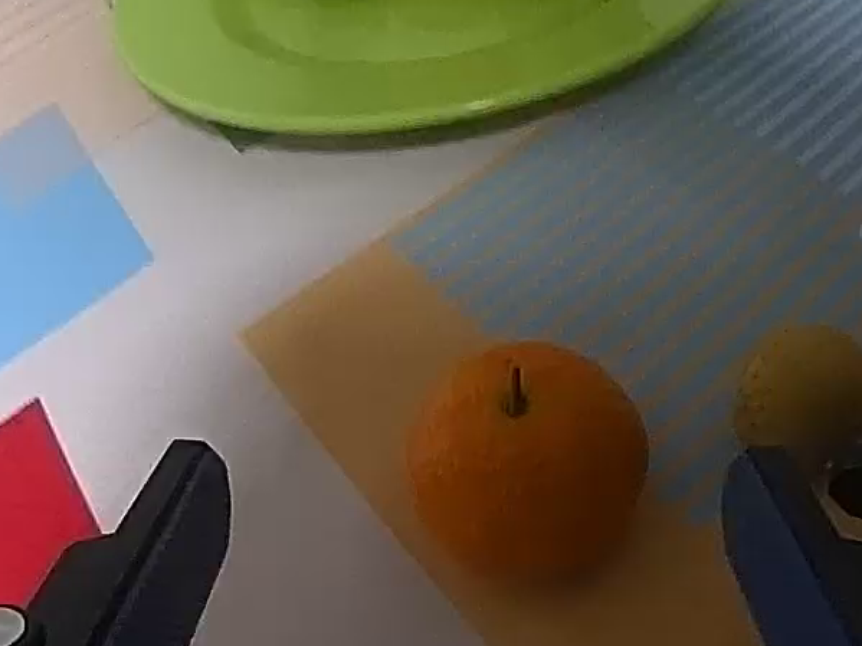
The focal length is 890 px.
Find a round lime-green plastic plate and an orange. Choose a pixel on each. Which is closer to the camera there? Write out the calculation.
Round lime-green plastic plate: at (431, 41), depth ~ 25.5 cm
Orange: at (527, 456), depth ~ 13.1 cm
Compare the depths: 13.1 < 25.5
Closer: orange
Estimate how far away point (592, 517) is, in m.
0.133
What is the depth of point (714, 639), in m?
0.135
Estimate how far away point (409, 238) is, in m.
0.210
